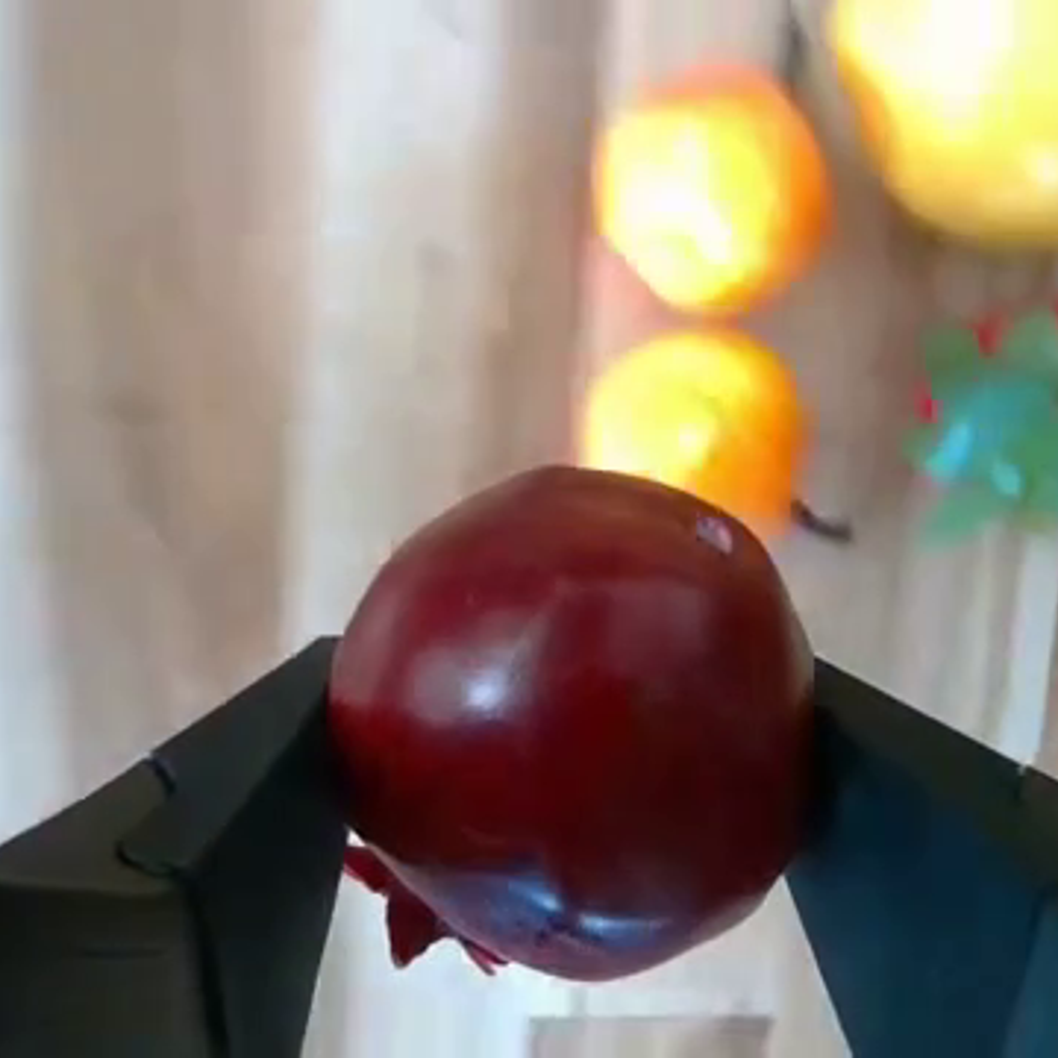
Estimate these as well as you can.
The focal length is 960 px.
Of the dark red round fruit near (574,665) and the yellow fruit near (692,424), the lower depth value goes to the dark red round fruit.
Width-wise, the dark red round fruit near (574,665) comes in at 43 mm.
